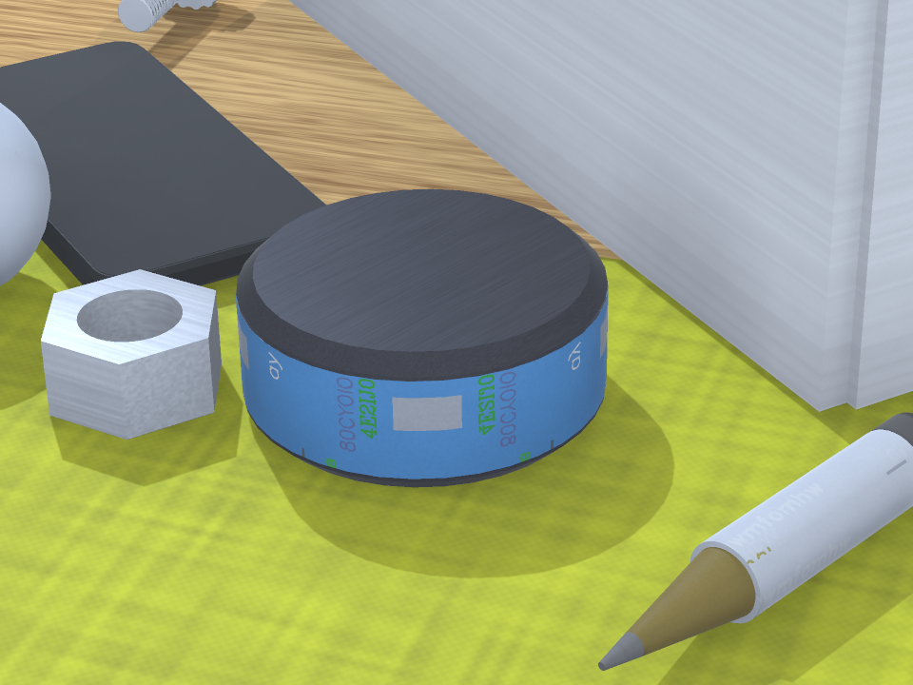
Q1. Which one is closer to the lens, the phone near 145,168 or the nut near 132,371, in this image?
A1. The nut, it seems.

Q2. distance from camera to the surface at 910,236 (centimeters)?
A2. Somewhere near 53.6 centimetres.

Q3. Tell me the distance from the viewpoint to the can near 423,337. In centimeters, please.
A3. Estimated at 52.0 centimetres.

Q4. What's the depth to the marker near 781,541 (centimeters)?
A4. That's 48.4 centimetres.

